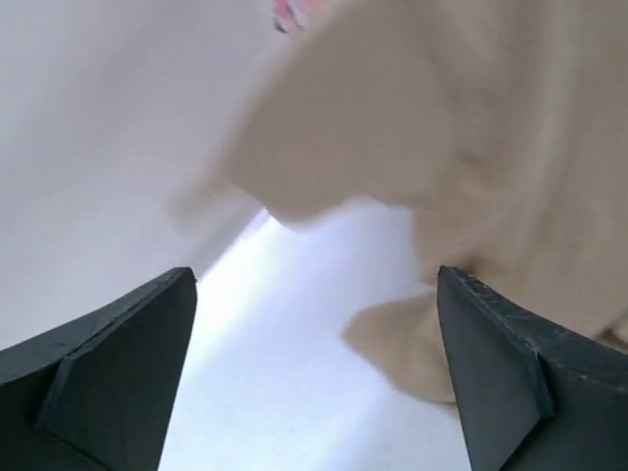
is the spot at <300, 258> behind the spot at <123, 69> depth-wise
Answer in JSON.
=> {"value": true}
What distance is the spot at <574, 363> from the camera at? Give it in centimeters. Answer in JSON.
=> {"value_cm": 7.5}
how much further back is the spot at <382, 278> compared to the spot at <74, 395>
Give it in centimeters. Answer in JSON.
=> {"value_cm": 49.9}
